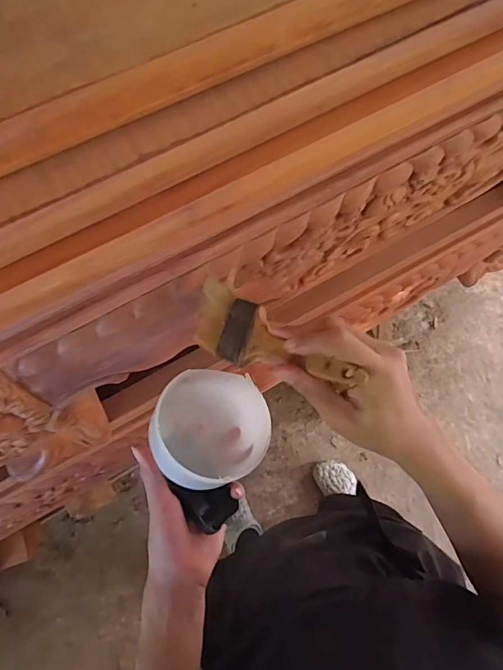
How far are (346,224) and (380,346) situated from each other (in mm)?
178

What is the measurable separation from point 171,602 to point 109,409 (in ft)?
1.043

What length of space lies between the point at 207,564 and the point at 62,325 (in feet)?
0.917

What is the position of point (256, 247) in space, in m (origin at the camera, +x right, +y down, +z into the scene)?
(0.005, -0.083, 0.423)

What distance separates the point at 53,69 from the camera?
26.2 centimetres

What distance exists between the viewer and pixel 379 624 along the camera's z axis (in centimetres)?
34.8

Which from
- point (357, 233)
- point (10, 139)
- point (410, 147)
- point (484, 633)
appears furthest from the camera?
point (357, 233)

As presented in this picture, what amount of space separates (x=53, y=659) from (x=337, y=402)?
1614mm

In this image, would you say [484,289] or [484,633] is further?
[484,289]

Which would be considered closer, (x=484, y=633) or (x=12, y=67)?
(x=12, y=67)

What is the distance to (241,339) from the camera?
15.83 inches

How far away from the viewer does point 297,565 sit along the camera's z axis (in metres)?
0.522

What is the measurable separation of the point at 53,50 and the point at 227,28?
104mm

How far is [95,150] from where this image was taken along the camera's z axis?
11.42 inches

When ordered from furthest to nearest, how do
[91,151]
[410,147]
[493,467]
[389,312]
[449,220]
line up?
[493,467]
[389,312]
[449,220]
[410,147]
[91,151]

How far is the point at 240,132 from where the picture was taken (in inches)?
11.85

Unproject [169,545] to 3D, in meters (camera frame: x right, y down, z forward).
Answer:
(-0.080, 0.205, 0.437)

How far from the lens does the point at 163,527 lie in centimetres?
43.7

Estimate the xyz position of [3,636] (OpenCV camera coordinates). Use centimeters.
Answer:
(-77.9, 94.7, 140.2)

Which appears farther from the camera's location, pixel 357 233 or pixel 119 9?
pixel 357 233

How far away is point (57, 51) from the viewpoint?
10.45 inches

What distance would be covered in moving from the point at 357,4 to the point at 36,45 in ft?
0.670

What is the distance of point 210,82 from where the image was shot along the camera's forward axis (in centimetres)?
28.4
